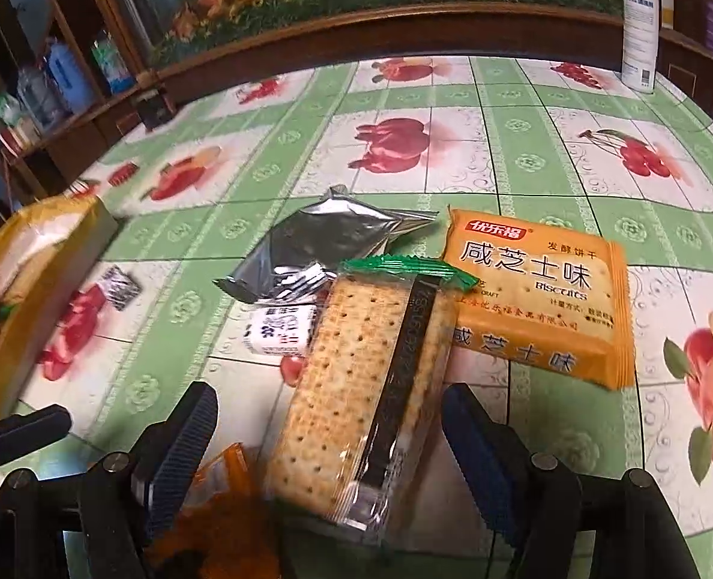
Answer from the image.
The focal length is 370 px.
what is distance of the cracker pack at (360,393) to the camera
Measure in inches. 5 inches
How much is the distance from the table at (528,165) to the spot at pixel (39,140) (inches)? 76 inches
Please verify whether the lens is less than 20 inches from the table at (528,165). yes
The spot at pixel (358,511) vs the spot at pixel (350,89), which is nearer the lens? the spot at pixel (358,511)
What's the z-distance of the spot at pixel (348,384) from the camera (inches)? 5 inches
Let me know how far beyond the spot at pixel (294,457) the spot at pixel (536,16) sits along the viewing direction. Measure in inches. 25 inches
